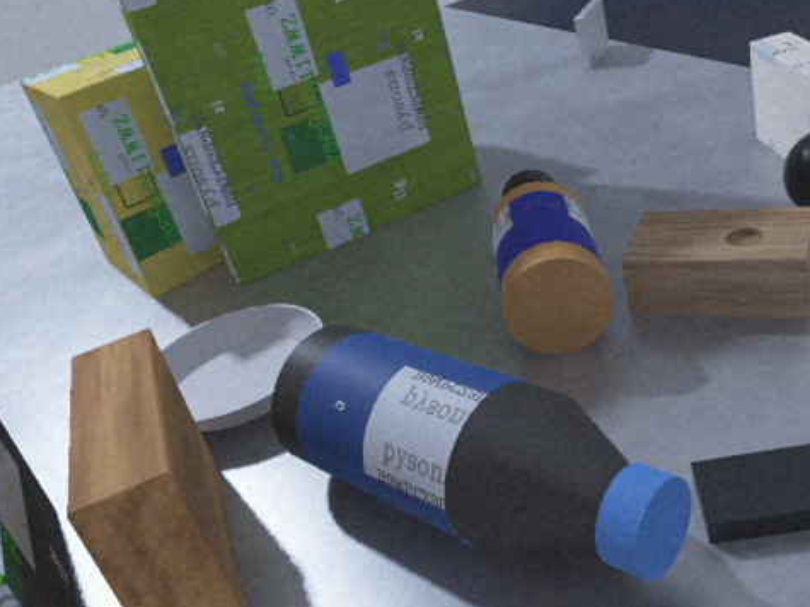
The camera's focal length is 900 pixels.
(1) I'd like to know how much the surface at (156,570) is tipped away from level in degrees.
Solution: 90°.
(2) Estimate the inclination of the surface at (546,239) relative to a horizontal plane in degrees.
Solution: 4°.
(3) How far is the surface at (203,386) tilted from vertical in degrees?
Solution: 90°.
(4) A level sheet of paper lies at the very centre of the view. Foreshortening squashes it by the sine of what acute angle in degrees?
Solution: 29°.
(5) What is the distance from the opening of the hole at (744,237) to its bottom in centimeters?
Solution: 0.4 centimeters.
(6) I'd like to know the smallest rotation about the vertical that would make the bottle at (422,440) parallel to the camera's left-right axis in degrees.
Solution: 45°.
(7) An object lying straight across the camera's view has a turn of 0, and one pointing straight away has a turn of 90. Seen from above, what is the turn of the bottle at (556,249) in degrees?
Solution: 89°.
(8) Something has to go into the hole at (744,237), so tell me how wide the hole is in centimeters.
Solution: 1.6 centimeters.
